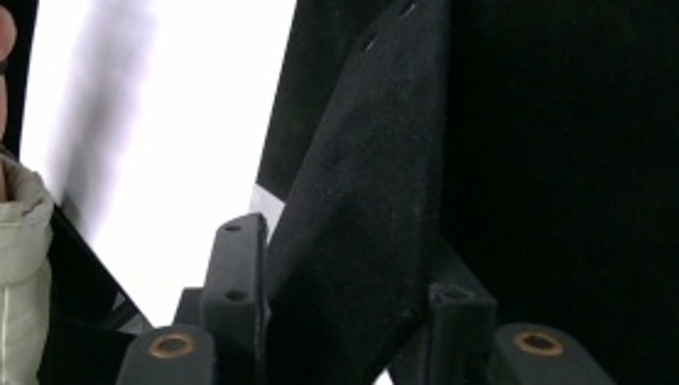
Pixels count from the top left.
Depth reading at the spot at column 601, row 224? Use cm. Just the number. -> 13.9
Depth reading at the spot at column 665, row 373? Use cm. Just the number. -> 11.6
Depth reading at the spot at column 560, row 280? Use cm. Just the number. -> 13.1
